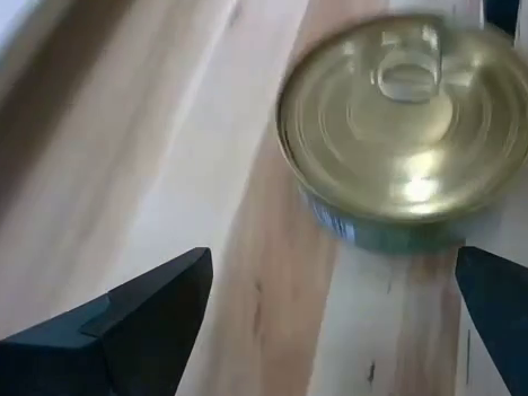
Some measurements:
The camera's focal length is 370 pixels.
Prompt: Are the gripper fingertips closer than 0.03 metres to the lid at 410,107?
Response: no

